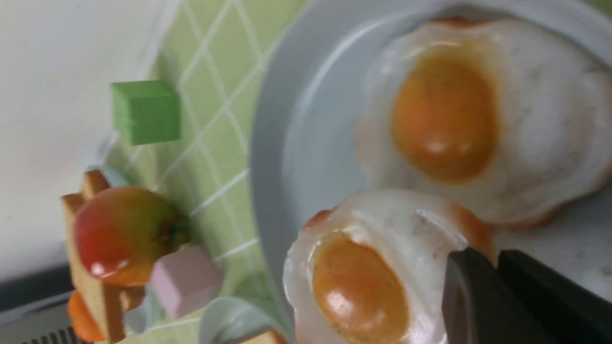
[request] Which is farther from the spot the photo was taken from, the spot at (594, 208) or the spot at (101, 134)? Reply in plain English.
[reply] The spot at (101, 134) is deeper.
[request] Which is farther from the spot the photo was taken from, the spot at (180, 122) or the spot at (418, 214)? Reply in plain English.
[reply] The spot at (180, 122) is deeper.
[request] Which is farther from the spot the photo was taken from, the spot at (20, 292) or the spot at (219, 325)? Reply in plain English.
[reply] The spot at (20, 292) is deeper.
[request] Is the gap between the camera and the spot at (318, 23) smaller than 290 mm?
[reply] Yes
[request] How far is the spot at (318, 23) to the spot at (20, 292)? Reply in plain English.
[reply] Around 970 mm.
